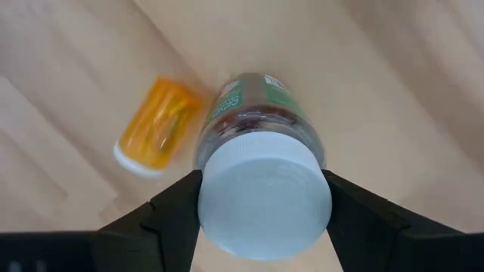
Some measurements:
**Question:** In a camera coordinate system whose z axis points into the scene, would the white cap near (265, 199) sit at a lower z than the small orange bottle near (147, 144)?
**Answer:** yes

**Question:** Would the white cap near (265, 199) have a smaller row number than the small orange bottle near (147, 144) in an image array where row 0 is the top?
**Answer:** no

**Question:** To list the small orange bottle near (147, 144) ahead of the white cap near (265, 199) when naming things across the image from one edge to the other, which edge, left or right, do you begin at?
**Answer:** left

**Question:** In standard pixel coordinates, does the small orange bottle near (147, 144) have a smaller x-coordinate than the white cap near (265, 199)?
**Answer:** yes

